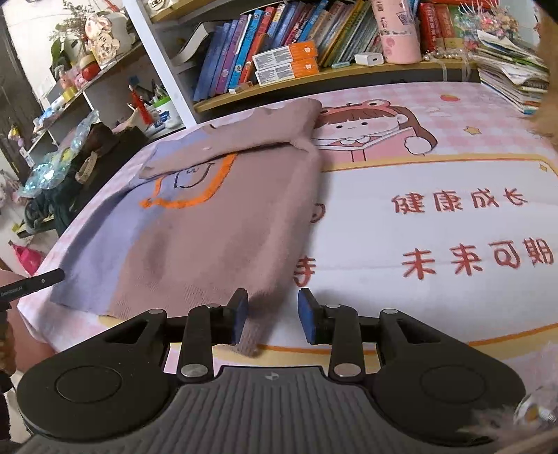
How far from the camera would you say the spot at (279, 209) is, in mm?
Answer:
Approx. 237 millimeters.
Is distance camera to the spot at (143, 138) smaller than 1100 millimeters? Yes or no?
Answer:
Yes.
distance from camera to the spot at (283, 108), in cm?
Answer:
Approx. 40.6 centimeters.
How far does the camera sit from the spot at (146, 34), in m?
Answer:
Approx. 0.447 meters.
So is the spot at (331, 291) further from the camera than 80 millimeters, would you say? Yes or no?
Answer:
Yes.
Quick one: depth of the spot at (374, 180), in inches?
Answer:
Approx. 9.2 inches.
